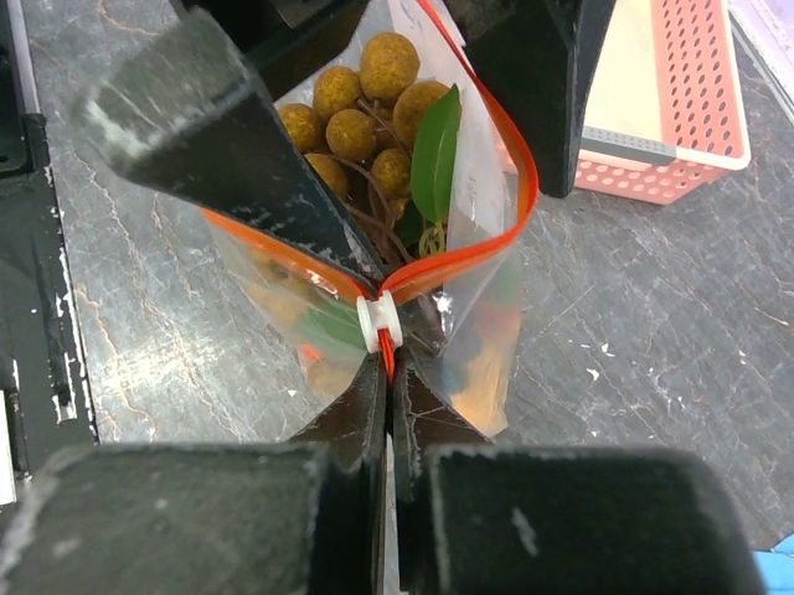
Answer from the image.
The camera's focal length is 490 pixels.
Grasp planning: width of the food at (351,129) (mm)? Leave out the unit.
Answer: 21
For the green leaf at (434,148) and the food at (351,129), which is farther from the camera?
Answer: food
